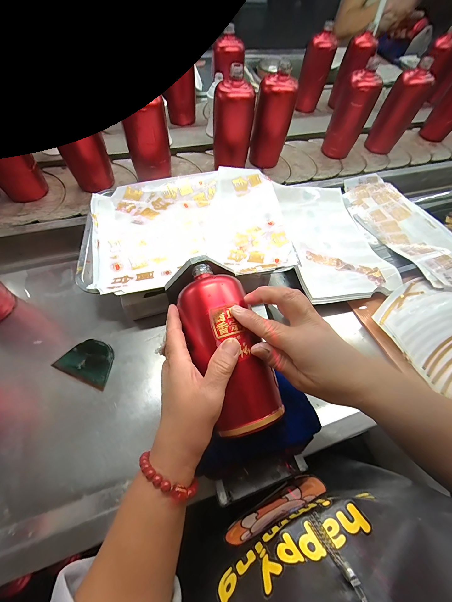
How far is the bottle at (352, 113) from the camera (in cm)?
61.0
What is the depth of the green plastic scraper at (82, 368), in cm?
35.2
